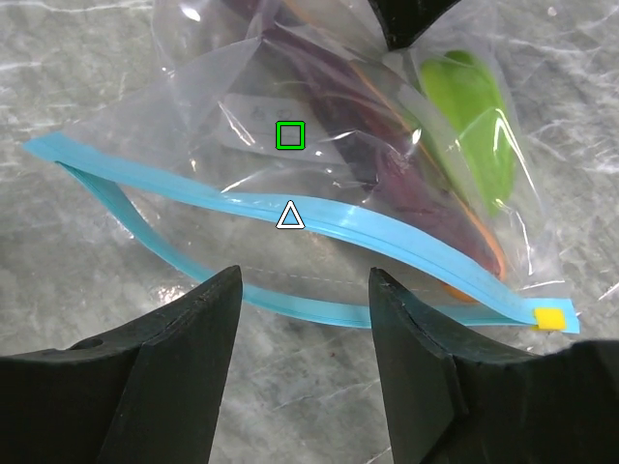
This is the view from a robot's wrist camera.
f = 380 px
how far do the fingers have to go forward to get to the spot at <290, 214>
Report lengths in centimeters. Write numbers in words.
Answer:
one centimetre
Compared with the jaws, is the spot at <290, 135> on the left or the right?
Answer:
left
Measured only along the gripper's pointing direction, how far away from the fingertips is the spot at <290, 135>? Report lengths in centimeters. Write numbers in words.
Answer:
ten centimetres
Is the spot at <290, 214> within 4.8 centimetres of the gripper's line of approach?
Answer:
yep
